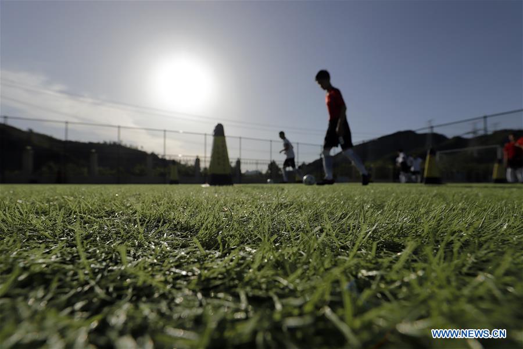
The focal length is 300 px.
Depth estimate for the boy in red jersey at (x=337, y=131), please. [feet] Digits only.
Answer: 14.9
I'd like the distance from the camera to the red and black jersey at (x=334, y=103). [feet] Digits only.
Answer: 15.0
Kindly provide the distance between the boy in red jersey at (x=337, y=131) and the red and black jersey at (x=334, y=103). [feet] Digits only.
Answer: 1.4
